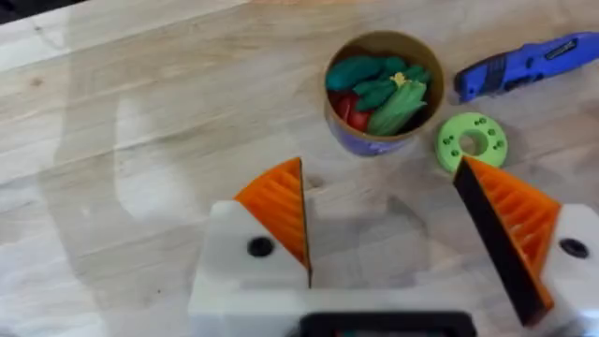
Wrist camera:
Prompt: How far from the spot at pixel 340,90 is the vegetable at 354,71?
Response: ~30 millimetres

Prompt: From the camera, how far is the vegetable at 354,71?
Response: ~445 millimetres

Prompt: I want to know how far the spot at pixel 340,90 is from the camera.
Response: ~450 millimetres

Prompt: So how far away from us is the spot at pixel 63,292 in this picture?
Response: ~449 millimetres

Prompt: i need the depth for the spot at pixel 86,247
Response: ~468 millimetres

